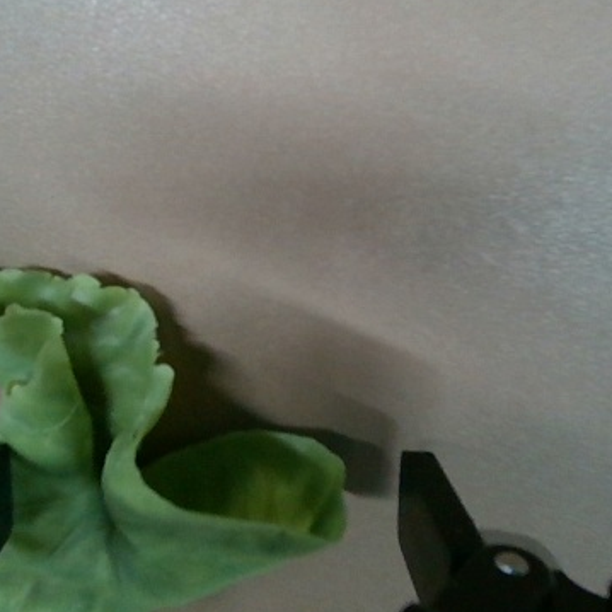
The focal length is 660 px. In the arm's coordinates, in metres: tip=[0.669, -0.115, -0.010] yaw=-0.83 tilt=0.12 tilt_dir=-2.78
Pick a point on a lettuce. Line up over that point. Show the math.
Lettuce: at (96, 473)
Spot straight below the gripper: (205, 482)
Gap right in the image ~ -0.022 m
Gap up in the image ~ 0.013 m
Image right, in the arm's axes = (cos(yaw), sin(yaw)) = (cos(-0.83), sin(-0.83)) = (0.675, -0.738)
Image up, in the arm's axes = (-sin(yaw), cos(yaw)) = (0.738, 0.675)
Move = gap right * image right + gap up * image up = -0.022 * (0.675, -0.738) + 0.013 * (0.738, 0.675) = (-0.005, 0.025) m
Goal = tip + move = (0.669, -0.115) + (-0.005, 0.025) = (0.664, -0.090) m
Length of the move = sqrt((-0.005)**2 + 0.025**2) = 0.025 m
Lined up before moving (within 0.02 m)? 0.025 >= 0.02, so no
